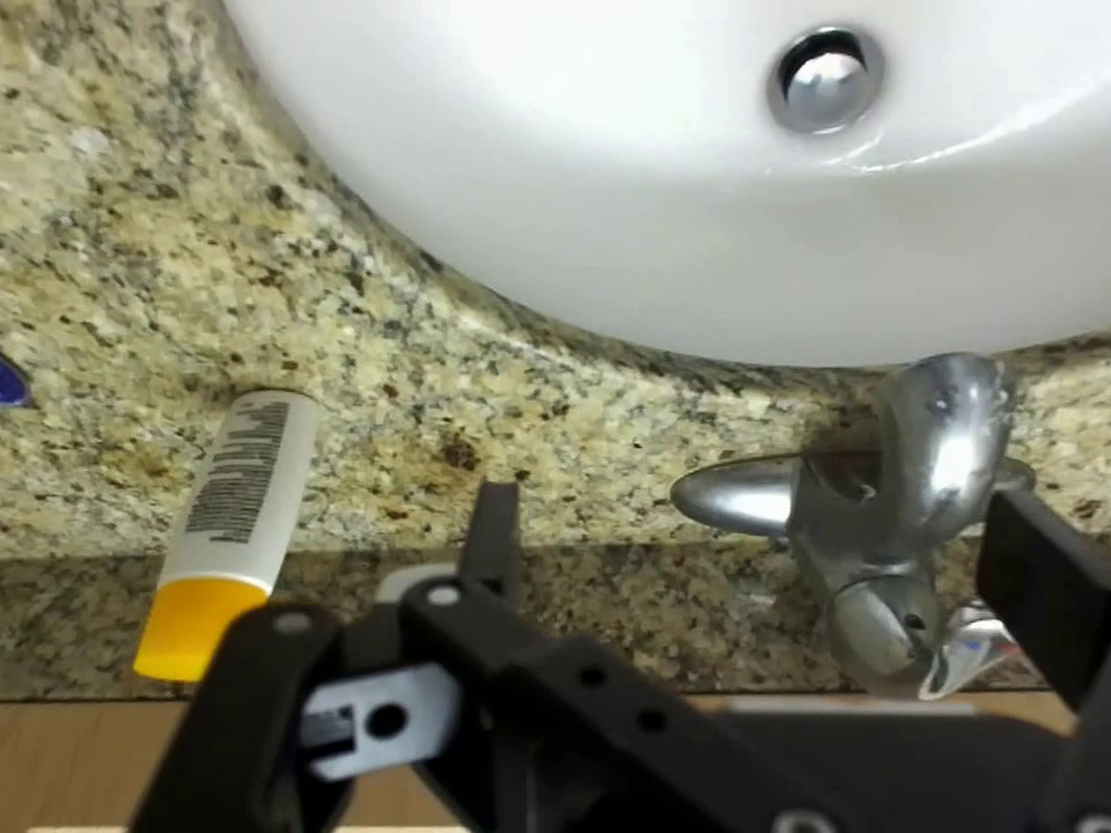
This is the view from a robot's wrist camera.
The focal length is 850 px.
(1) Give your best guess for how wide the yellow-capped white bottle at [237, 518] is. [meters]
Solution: roughly 0.04 m
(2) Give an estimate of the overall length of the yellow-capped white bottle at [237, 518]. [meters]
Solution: roughly 0.12 m
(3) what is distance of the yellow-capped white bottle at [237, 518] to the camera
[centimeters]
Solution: roughly 32 cm
